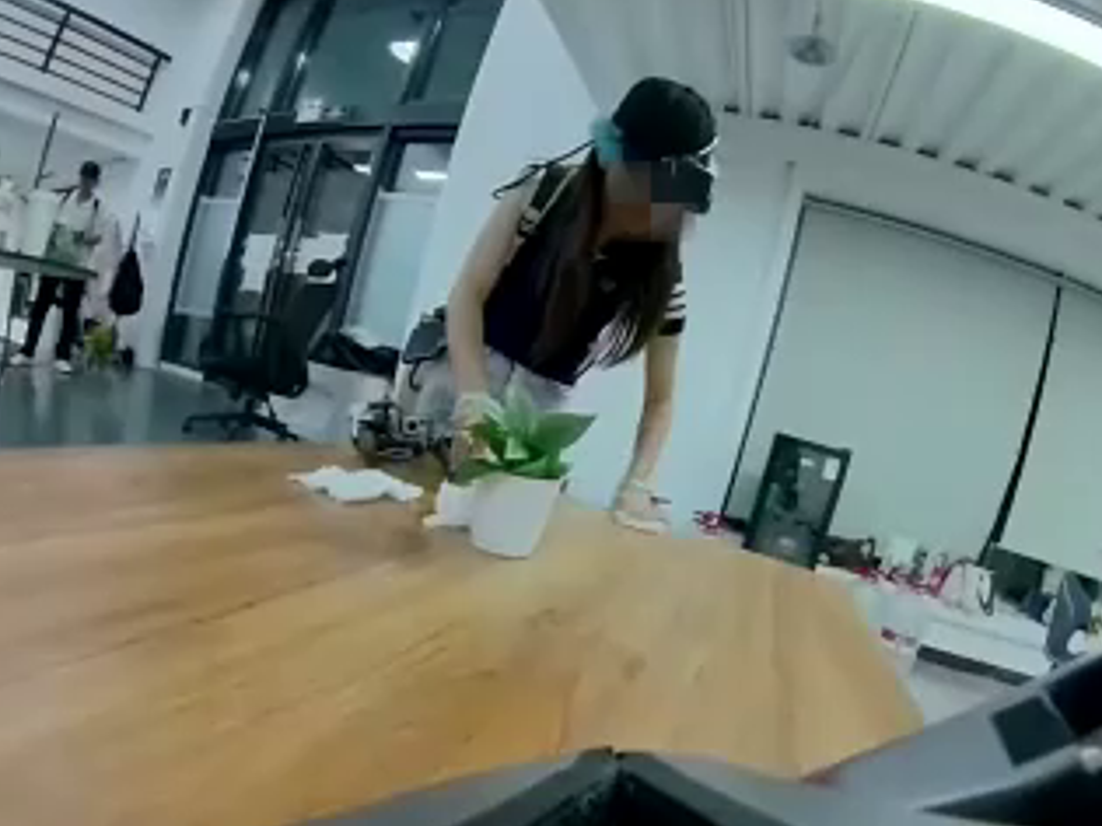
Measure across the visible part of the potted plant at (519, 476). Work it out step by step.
Actual span ≈ 11.2 cm
Opposite edges: (467, 454), (557, 492)
Span in the image = √((557 - 467)² + (492 - 454)²) = 98 px
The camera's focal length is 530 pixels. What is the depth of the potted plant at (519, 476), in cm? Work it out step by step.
Depth = focal length · actual span / span in the image = 530 · 11.2 / 98 = 60.6 cm
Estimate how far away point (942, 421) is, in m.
3.056
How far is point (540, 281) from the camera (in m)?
0.978
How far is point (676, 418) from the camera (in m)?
3.348
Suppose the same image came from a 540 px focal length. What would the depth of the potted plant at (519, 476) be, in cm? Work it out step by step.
Depth = focal length · actual span / span in the image = 540 · 11.2 / 98 = 61.7 cm
